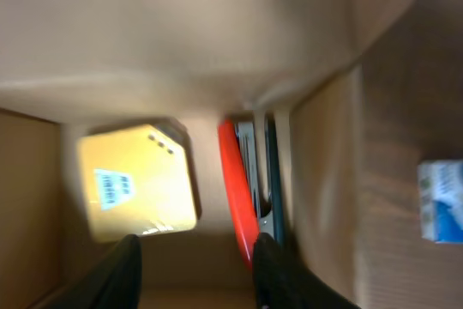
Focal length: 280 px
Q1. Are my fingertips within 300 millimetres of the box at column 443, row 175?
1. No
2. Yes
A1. 2.

